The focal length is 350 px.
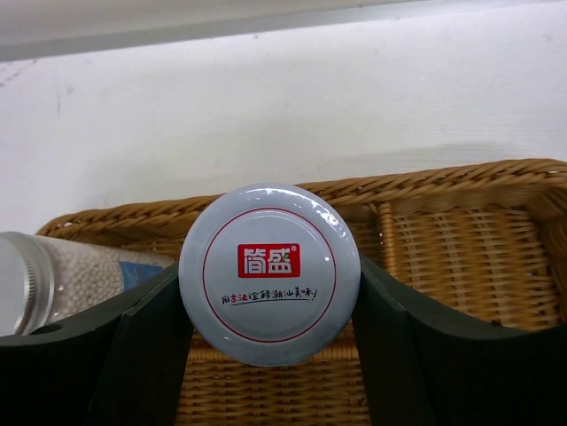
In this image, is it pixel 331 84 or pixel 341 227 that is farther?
pixel 331 84

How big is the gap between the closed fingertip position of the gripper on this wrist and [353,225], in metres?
0.133

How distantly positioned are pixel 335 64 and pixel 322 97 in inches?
1.35

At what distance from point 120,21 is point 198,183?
0.217m

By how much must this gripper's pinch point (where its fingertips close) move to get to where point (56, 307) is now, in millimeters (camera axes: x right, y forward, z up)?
(-100, 9, -23)

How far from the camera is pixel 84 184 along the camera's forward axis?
347 millimetres

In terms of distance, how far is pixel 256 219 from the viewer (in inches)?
4.47

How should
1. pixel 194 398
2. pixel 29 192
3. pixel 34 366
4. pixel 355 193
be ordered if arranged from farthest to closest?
pixel 29 192 → pixel 194 398 → pixel 355 193 → pixel 34 366

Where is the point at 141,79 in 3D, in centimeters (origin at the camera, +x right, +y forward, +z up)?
(-15.0, 36.1, 14.2)

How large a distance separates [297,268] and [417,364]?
4.9 cm

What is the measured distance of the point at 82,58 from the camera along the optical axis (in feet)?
1.263

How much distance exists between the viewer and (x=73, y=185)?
349 millimetres

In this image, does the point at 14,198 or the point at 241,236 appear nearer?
the point at 241,236

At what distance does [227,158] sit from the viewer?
0.319m

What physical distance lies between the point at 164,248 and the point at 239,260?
0.206 metres

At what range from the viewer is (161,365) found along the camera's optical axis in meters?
0.101

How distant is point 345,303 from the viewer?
11.2 cm

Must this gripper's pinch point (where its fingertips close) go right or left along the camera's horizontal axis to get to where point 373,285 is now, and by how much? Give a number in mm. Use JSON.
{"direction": "right", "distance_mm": 32}

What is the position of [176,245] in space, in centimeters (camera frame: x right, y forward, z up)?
(-9.2, 29.6, -2.5)

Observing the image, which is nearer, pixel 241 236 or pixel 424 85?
pixel 241 236

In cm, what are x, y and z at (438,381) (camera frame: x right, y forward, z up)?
(2.7, 6.1, -2.9)

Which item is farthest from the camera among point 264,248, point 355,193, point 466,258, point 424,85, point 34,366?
point 424,85

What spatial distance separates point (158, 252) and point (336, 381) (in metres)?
0.177

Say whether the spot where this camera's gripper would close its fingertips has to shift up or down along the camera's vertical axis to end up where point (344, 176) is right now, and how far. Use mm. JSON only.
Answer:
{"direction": "up", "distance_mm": 53}

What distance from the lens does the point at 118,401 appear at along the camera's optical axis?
75mm

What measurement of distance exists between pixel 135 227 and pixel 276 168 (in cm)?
12.5

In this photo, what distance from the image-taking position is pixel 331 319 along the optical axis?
111 mm
